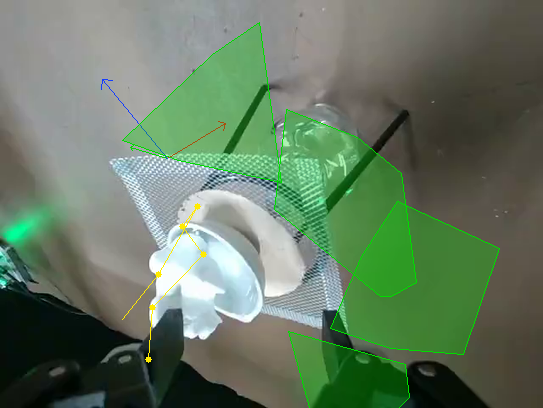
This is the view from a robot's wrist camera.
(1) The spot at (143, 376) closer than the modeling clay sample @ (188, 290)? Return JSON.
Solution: {"estimate": true}
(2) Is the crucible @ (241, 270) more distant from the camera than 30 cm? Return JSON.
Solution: {"estimate": false}
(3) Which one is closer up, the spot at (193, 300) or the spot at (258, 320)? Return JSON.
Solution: {"estimate": "spot at (193, 300)"}
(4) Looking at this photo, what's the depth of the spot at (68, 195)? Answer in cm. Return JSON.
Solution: {"estimate_cm": 52.2}
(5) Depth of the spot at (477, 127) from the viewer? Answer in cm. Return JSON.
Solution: {"estimate_cm": 21.8}
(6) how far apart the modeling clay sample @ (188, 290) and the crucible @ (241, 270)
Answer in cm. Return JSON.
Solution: {"estimate_cm": 2.6}
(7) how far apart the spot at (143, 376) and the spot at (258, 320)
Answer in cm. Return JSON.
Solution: {"estimate_cm": 43.0}
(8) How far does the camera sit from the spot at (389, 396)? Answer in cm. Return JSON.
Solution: {"estimate_cm": 9.2}
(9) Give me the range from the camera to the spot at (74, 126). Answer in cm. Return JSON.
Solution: {"estimate_cm": 40.5}
